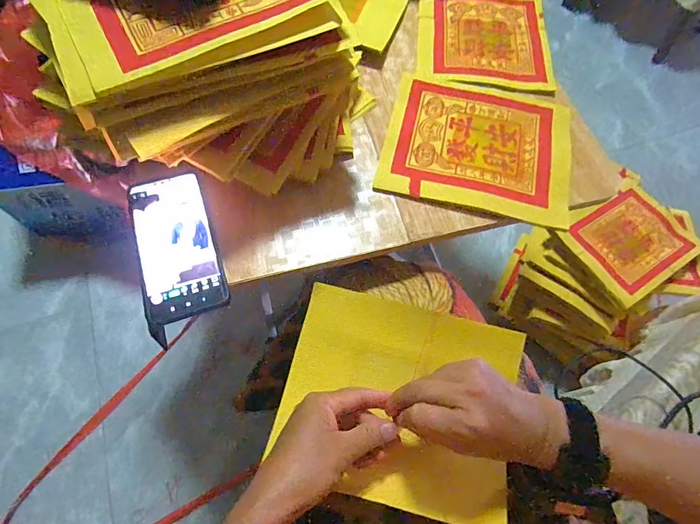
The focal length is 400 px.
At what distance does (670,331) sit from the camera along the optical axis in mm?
677

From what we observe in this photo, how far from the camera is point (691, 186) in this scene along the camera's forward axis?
117.4cm

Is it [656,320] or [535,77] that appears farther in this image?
[656,320]

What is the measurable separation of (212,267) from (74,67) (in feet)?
0.641

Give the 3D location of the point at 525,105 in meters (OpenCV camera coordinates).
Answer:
(0.220, -0.196, 0.505)

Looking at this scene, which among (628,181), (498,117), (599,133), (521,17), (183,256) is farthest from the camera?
(599,133)

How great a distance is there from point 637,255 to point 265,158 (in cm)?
67.5

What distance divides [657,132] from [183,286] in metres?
1.359

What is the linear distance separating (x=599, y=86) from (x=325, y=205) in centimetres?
122.4

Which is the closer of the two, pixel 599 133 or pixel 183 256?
pixel 183 256

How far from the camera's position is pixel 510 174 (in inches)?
18.26

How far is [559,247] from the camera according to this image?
740mm

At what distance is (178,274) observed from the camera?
0.396 meters

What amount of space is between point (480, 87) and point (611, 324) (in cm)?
49.2

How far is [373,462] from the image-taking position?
0.369 m

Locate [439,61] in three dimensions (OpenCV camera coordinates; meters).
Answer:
(0.117, -0.264, 0.531)

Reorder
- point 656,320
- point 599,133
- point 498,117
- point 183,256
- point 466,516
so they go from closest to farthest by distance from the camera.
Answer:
point 466,516 < point 183,256 < point 498,117 < point 656,320 < point 599,133

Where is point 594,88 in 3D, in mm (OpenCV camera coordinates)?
(755, -535, 1247)

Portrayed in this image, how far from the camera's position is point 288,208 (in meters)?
0.439

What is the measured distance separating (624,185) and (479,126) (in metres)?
0.481

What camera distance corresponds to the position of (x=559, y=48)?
1.362m

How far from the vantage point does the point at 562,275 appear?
0.752 m

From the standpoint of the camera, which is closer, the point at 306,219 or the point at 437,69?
the point at 306,219
